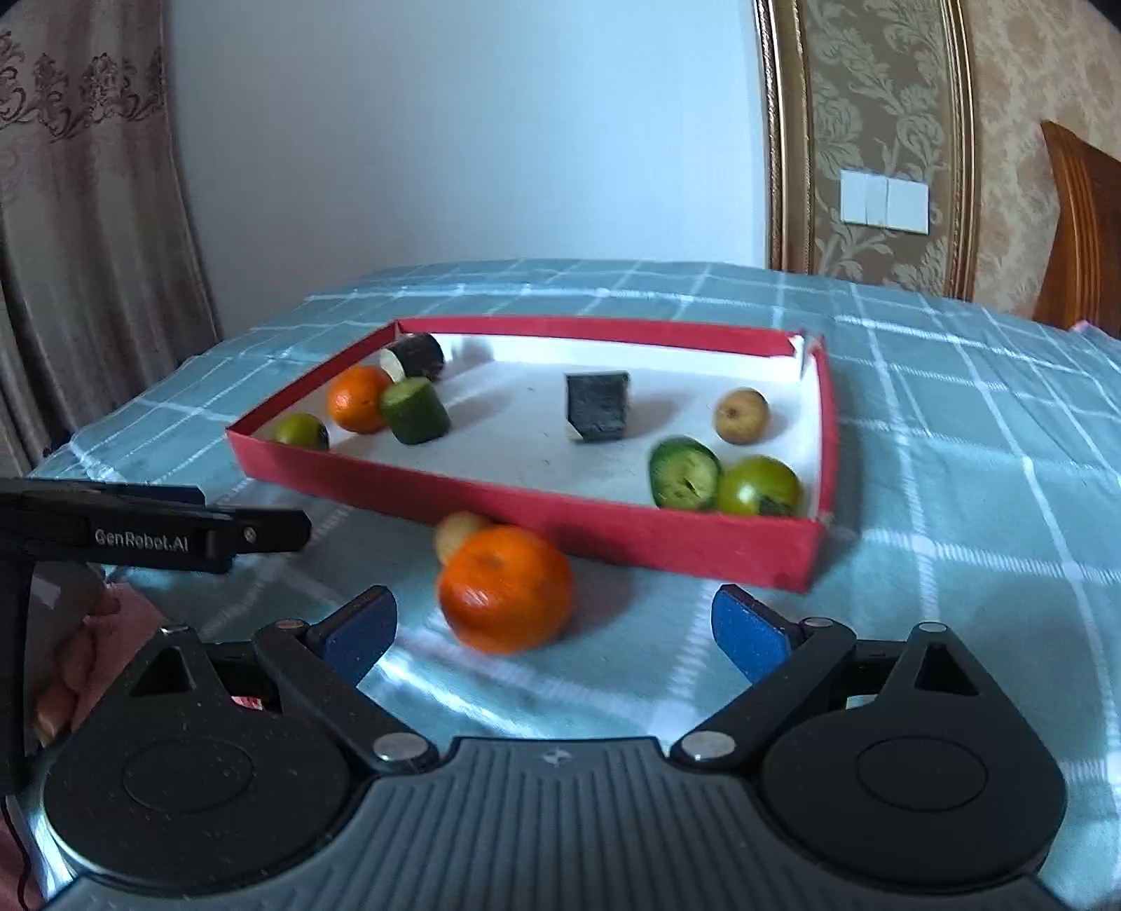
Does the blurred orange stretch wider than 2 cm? yes
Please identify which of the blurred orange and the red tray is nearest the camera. the blurred orange
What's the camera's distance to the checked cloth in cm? 23.8 cm
